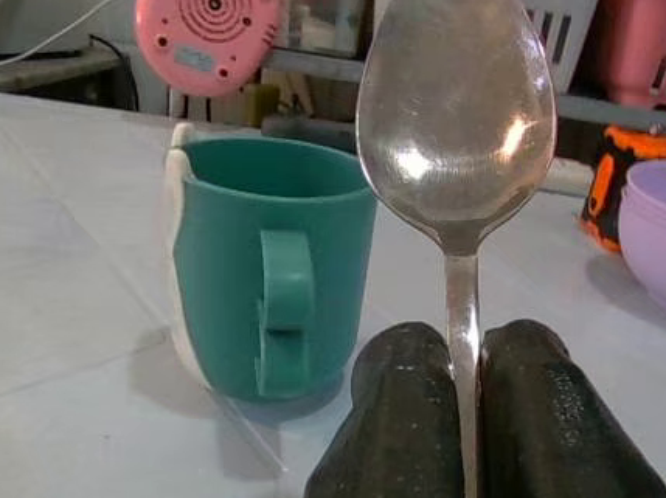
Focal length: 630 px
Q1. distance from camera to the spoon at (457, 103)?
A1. 4.7 inches

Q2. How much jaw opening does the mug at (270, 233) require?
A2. 2.8 inches

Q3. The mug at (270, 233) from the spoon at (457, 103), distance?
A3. 3.9 inches

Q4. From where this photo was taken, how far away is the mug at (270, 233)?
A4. 7.9 inches

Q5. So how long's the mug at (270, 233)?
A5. 4.4 inches

